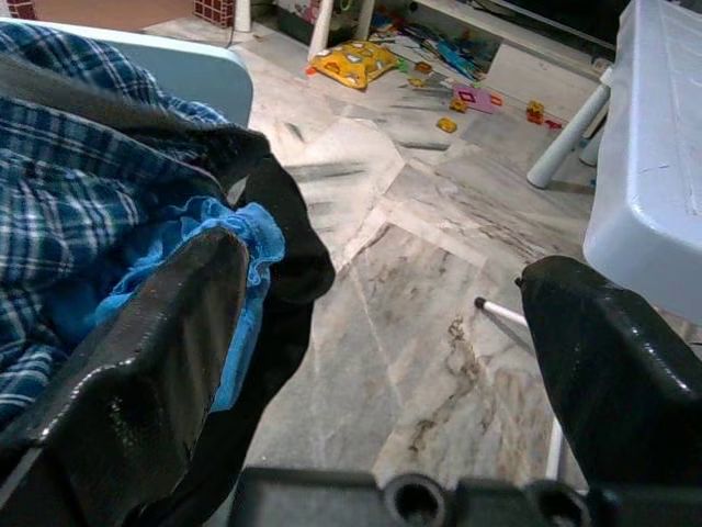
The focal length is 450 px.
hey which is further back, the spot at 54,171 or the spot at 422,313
The spot at 422,313

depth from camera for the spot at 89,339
6.3 centimetres

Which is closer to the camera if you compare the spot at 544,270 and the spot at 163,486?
The spot at 163,486

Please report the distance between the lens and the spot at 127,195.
23.5 centimetres

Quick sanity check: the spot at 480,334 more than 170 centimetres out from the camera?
Nope

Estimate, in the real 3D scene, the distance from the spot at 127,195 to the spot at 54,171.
3.5 centimetres

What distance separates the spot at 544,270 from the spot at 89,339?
8.7 centimetres

